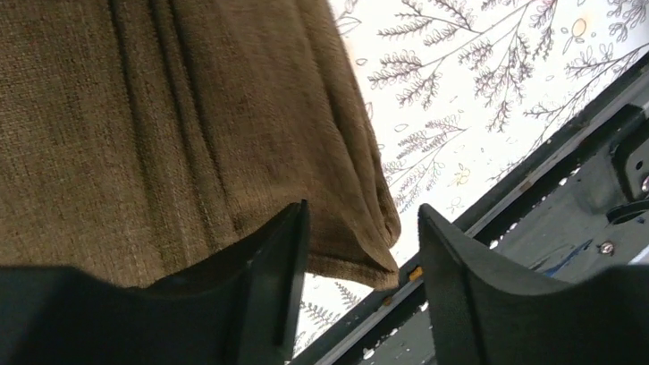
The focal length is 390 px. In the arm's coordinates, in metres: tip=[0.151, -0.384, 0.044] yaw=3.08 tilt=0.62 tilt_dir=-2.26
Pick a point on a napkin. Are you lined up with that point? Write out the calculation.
Napkin: at (147, 119)
Going straight down, the gripper lands at: (354, 199)
Error right in the image ≈ -0.068 m
Error up in the image ≈ 0.038 m
Image right, in the arm's axes = (cos(yaw), sin(yaw)) = (cos(3.08), sin(3.08)) = (-0.998, 0.062)
Image up, in the arm's axes = (-sin(yaw), cos(yaw)) = (-0.062, -0.998)
Move = error right × image right + error up × image up = -0.068 × (-0.998, 0.062) + 0.038 × (-0.062, -0.998) = (0.066, -0.042) m
New position = tip + move = (0.151, -0.384) + (0.066, -0.042) = (0.217, -0.426) m
Length of the move = √(0.066² + (-0.042)²) = 0.078 m
Lined up (within 0.02 m)? 0.078 ≥ 0.02, so no
